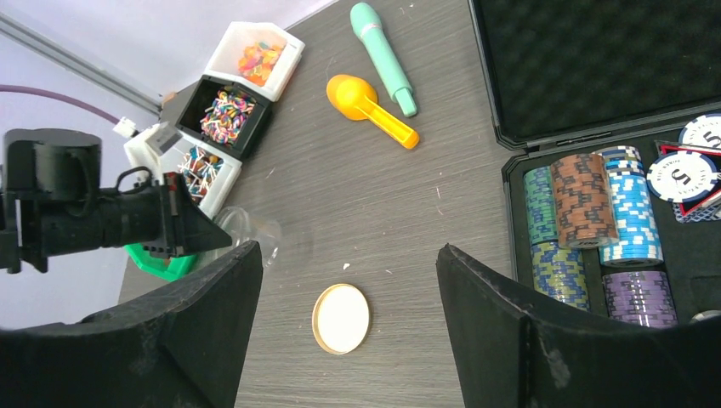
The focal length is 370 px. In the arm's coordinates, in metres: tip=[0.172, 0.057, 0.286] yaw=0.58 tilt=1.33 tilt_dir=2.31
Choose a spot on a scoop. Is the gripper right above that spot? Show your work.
Scoop: at (351, 93)
Where the gripper would land: (503, 319)
Offset right in the image ≈ -0.153 m
Offset up in the image ≈ 0.323 m
Image right, in the arm's axes = (cos(yaw), sin(yaw)) = (cos(0.58), sin(0.58)) = (0.836, 0.548)
Image up, in the arm's axes = (-sin(yaw), cos(yaw)) = (-0.548, 0.836)
Move = offset right · image right + offset up · image up = -0.153 · (0.836, 0.548) + 0.323 · (-0.548, 0.836) = (-0.305, 0.186) m
Goal = tip + move = (0.172, 0.057) + (-0.305, 0.186) = (-0.133, 0.243) m
Distance to move = √((-0.305)² + 0.186²) = 0.357 m
Lined up (within 0.02 m)? 0.357 ≥ 0.02, so no
